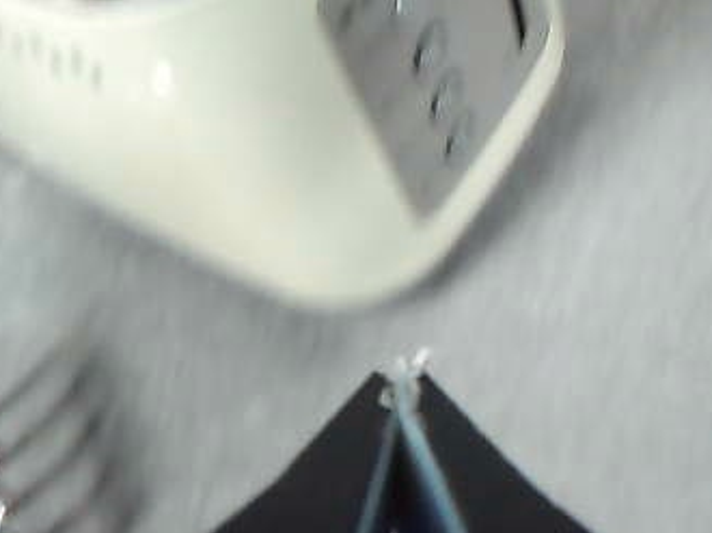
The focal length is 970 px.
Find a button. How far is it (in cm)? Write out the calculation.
Position in the image: (432, 48)
Edge pixels: (426, 75), (434, 22)
Span in the image = √((434 − 426)² + (75 − 22)²) = 54 px
Actual span ≈ 1.5 cm
Depth = focal length × actual span ÷ span in the image = 970 × 1.5 ÷ 54 = 26.9 cm
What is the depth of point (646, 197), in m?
0.346
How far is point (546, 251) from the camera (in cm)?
34.5
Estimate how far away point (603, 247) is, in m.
0.340
